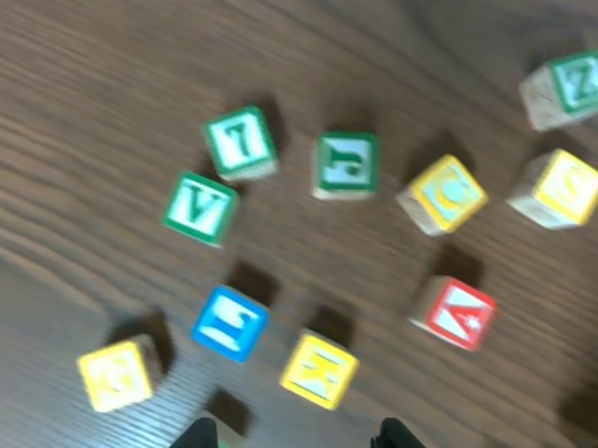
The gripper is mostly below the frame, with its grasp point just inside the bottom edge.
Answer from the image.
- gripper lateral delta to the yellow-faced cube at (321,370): right by 0.015 m
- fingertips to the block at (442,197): 0.193 m
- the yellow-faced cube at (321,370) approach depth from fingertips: 0.135 m
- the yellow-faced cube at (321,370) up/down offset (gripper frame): down by 0.084 m
